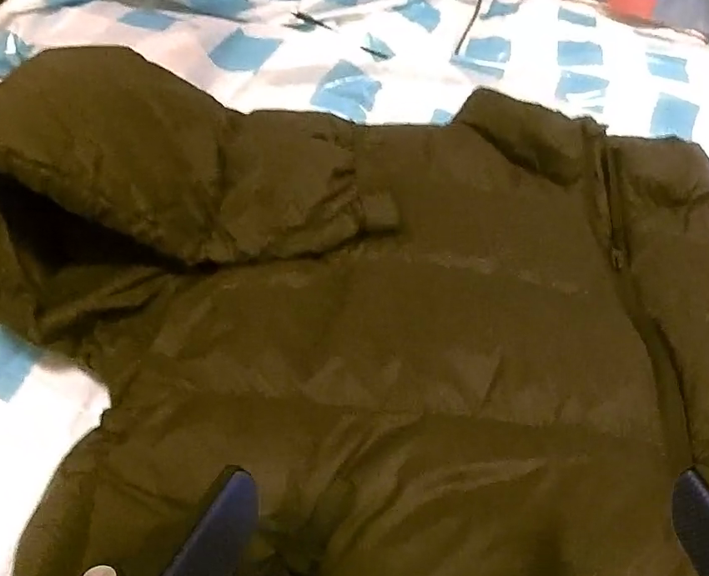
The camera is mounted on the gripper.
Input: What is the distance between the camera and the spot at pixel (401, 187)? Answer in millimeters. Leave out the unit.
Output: 336
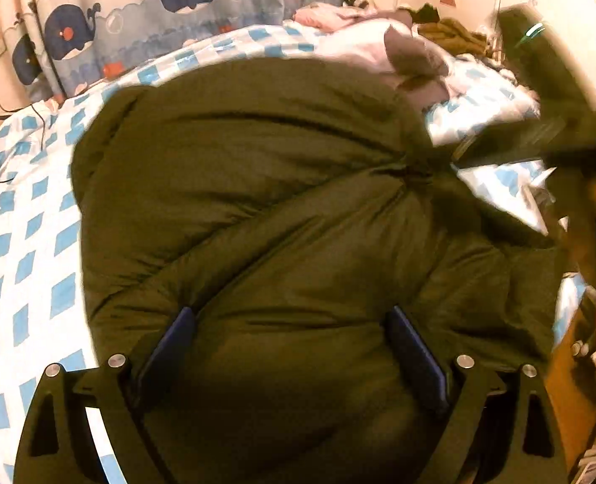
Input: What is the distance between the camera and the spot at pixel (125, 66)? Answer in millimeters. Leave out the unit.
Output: 648
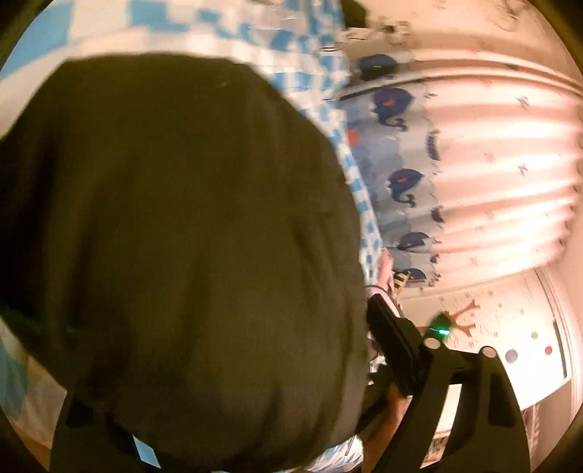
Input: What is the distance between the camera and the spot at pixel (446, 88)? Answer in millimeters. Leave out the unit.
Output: 700
